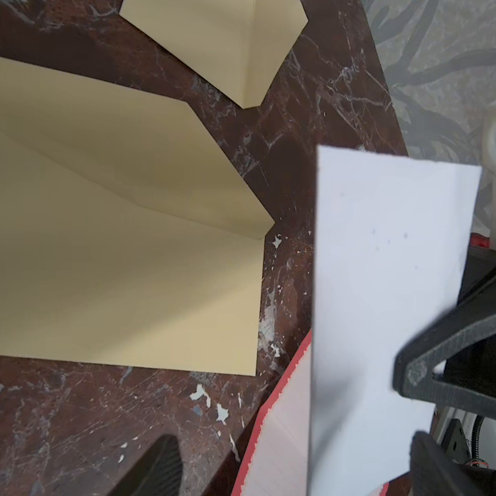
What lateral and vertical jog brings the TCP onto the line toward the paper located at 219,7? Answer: left: 7.2 cm / up: 13.7 cm
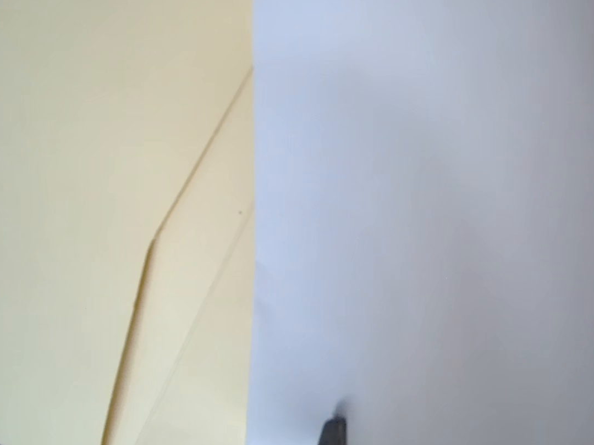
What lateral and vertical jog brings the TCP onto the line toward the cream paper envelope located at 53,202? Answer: left: 8.9 cm / up: 4.4 cm
